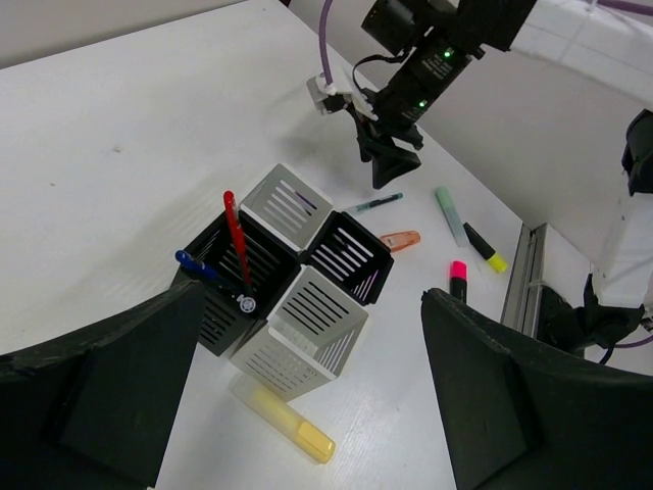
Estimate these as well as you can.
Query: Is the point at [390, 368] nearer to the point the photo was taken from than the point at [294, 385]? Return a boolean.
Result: False
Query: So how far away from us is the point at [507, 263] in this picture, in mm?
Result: 698
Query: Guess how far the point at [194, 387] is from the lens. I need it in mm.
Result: 373
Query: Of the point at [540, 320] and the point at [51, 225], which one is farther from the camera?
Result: point at [540, 320]
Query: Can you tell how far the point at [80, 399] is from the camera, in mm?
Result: 77
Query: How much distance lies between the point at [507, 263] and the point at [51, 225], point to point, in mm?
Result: 663
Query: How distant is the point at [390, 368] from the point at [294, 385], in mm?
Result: 161
